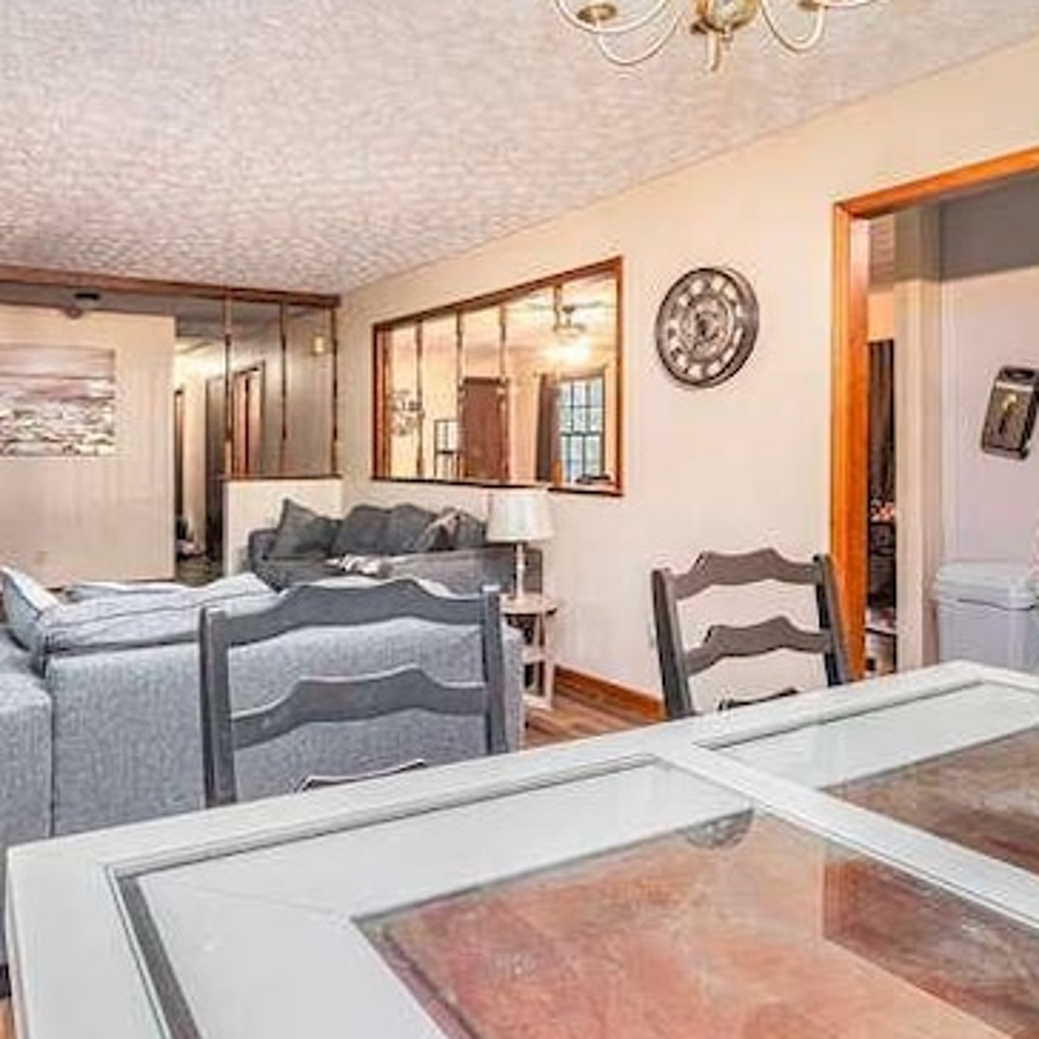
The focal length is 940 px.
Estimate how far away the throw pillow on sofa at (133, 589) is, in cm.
272.5
